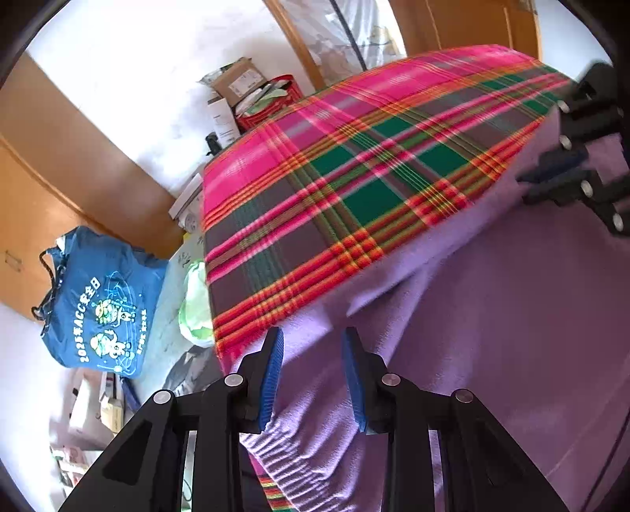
The depth at the bright plaid blanket located at <354, 173> is 0.233 metres.
The z-distance from the camera to point <151, 245> is 0.909 metres.
Between point <466, 93> and the purple garment located at <512, 335>, the lens is nearest to the purple garment located at <512, 335>.
The depth of point <293, 363> is 0.163 metres.
In this photo, of point <189, 278> and point <334, 245>, the one closer to the camera is point <334, 245>.
distance from the purple garment located at <512, 335> to the bright plaid blanket located at <354, 173> is roughly 0.203 metres
